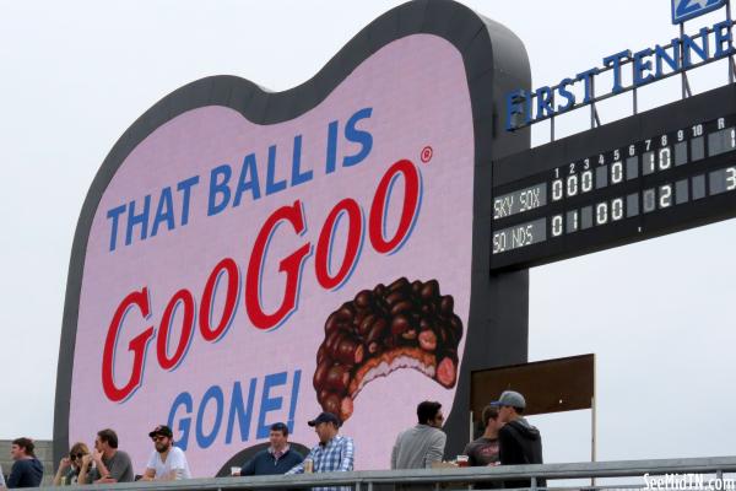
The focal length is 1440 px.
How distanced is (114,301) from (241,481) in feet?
68.3

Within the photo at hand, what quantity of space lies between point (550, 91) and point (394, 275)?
399cm

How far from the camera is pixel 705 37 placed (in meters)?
20.0

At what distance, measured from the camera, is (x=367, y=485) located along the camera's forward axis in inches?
442

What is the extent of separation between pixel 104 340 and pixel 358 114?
981 cm

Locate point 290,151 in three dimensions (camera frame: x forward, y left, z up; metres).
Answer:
(27.14, 1.47, 1.77)

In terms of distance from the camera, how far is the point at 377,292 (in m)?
23.6

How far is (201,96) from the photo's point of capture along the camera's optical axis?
3117cm

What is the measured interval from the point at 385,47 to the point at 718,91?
7.84m

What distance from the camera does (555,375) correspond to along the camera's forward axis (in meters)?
19.0

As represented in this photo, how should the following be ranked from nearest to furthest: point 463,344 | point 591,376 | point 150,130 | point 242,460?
point 591,376 → point 463,344 → point 242,460 → point 150,130

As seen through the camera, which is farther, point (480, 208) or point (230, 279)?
point (230, 279)

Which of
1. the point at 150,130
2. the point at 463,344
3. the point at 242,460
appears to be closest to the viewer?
the point at 463,344

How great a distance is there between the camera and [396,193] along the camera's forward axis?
23.7m

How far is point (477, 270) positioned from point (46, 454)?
20554 mm

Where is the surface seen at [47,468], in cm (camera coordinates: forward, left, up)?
(3794, 844, -586)

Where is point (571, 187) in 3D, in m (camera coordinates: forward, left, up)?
(19.89, -2.80, 0.80)

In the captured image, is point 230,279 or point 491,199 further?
point 230,279

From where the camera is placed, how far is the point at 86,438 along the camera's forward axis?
3178 cm

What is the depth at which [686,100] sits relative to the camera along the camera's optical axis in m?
18.9

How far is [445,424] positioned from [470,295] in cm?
197

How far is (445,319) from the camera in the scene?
870 inches
